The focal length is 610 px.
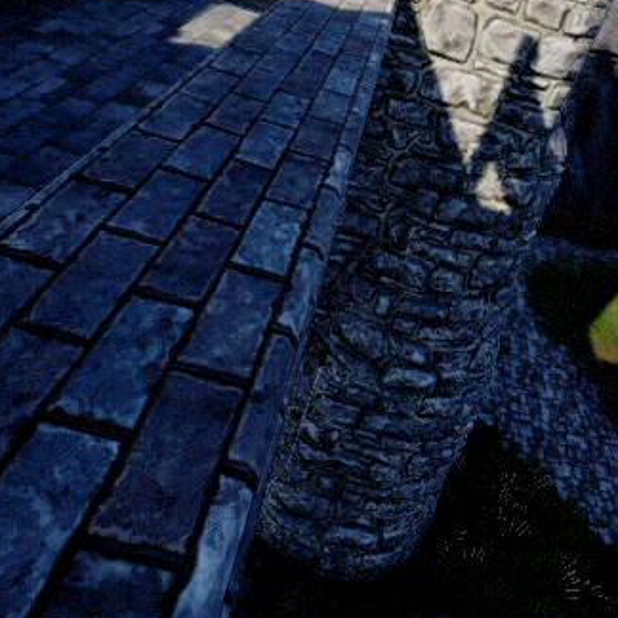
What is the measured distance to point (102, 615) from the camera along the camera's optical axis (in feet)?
3.91

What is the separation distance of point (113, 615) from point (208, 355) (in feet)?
2.10

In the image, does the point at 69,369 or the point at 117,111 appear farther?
the point at 117,111

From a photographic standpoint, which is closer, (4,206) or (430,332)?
(4,206)

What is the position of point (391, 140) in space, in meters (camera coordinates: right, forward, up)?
(1.25, 8.72, 2.54)

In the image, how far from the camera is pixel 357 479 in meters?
12.1

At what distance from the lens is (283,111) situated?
3036 millimetres

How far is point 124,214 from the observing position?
6.80 ft

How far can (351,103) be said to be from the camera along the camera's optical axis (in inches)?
132

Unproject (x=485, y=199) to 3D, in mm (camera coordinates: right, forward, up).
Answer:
(2701, 8904, 1692)

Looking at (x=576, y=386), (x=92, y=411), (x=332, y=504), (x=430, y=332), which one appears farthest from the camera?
(x=576, y=386)

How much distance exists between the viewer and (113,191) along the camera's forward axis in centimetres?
216

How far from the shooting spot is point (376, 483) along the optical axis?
1214cm

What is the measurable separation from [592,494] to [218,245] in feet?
55.0

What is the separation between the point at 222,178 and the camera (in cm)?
239

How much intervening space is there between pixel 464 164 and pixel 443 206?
2.45 feet

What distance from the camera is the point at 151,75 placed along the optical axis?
5555 millimetres

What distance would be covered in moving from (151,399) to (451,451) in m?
11.1

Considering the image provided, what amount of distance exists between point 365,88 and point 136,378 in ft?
8.71

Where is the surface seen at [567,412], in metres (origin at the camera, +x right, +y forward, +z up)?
(7.78, 18.16, -3.01)

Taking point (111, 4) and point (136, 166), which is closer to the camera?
point (136, 166)

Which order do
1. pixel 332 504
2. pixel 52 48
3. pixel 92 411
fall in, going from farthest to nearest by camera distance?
pixel 332 504
pixel 52 48
pixel 92 411

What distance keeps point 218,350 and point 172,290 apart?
262 mm
